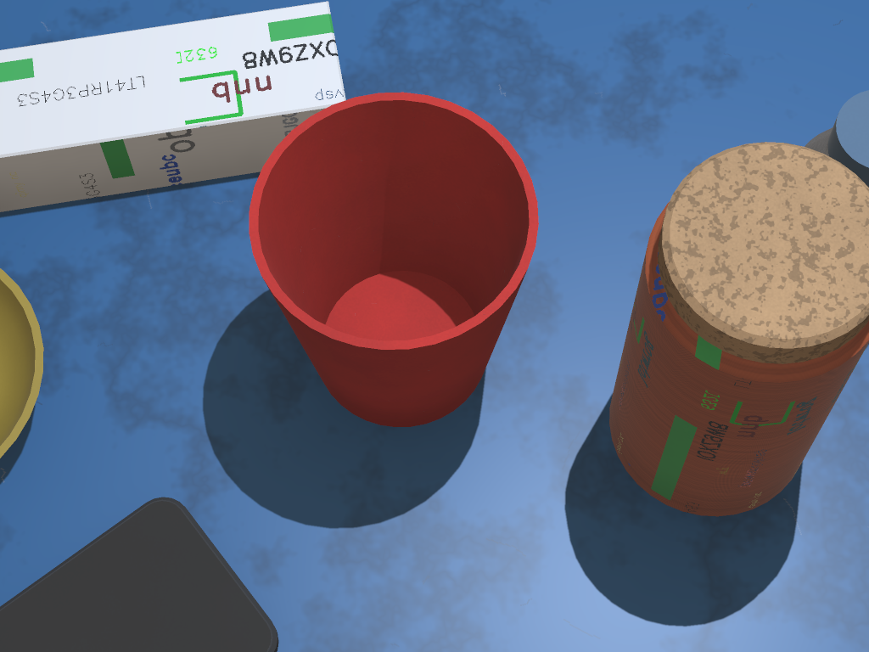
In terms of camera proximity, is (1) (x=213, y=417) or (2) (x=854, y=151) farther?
(1) (x=213, y=417)

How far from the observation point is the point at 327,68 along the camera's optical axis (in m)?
0.643

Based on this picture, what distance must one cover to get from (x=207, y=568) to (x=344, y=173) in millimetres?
144

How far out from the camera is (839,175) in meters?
0.498

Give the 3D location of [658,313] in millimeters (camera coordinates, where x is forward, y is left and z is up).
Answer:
(503, -65, 4)

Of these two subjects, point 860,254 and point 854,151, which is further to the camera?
point 854,151

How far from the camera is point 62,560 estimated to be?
60.9cm

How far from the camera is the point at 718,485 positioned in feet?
1.895

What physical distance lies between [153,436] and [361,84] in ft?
0.544

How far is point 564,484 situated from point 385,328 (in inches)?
3.47

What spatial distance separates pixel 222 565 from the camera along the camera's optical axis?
1.967 ft

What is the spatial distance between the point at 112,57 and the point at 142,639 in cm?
21.6

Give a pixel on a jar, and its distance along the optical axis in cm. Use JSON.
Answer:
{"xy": [742, 327], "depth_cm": 47.9}

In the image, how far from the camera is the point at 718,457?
55.4cm

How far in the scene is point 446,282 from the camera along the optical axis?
25.47 inches

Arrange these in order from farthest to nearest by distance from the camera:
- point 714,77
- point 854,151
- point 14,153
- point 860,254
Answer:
point 714,77
point 14,153
point 854,151
point 860,254

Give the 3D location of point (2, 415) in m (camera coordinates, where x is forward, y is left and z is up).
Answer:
(0.623, 0.155, -0.032)

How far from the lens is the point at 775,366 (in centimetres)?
49.2
